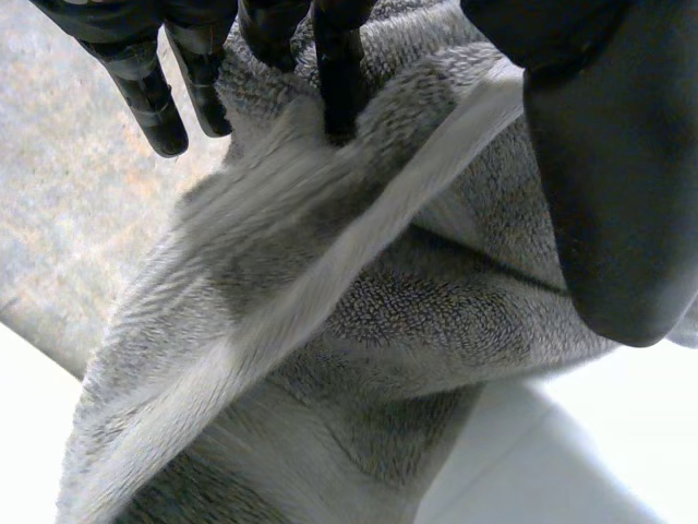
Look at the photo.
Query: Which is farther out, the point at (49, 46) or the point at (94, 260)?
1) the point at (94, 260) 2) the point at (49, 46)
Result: 1
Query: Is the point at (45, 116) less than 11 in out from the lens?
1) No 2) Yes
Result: 1
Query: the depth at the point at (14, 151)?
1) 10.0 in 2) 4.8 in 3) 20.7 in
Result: 3
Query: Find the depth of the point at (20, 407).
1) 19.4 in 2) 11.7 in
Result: 1
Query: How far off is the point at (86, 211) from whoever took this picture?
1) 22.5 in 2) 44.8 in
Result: 1
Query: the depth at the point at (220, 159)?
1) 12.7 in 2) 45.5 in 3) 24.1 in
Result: 3
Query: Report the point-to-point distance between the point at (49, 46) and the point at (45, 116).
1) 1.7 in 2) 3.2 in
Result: 2
